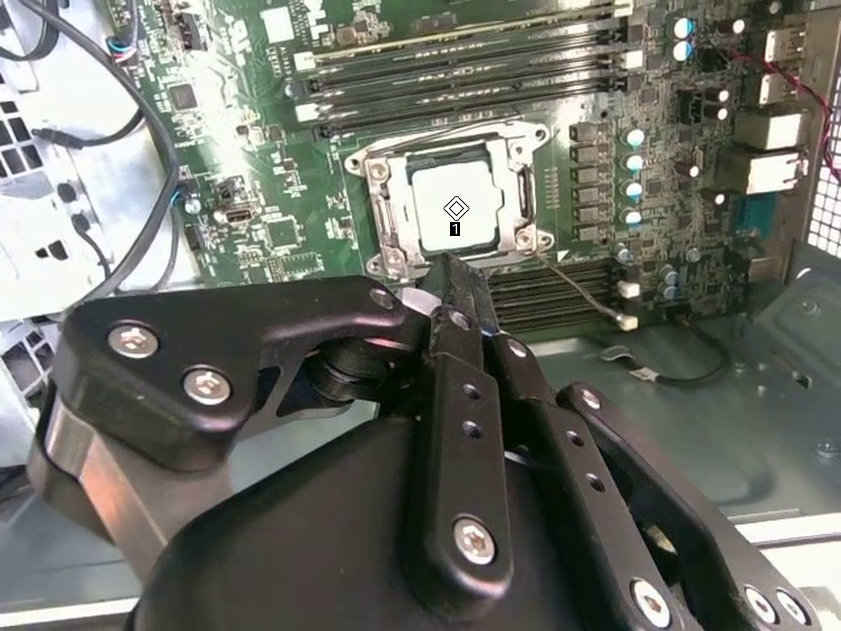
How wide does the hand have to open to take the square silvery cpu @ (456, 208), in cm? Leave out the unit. 4.3
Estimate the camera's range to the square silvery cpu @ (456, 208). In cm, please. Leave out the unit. 26.9
